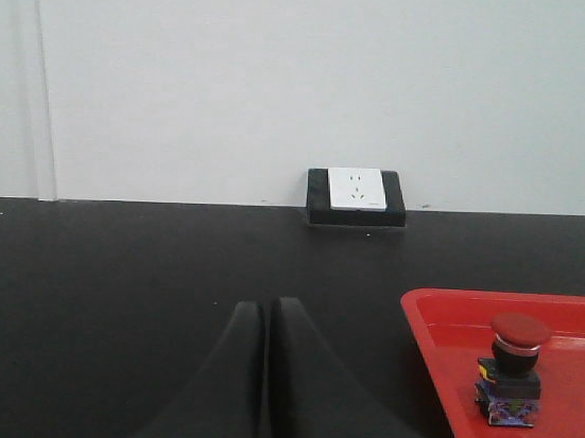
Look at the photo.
Would you say pixel (419, 182) or pixel (140, 367) is farther from the camera? pixel (419, 182)
what depth is pixel (500, 171) at
I need it in m. 0.882
Pixel (50, 377) — depth in m? 0.420
Depth of pixel (30, 31) from the viewer in m? 0.777
How far back from the lens is pixel (550, 127) in m? 0.861
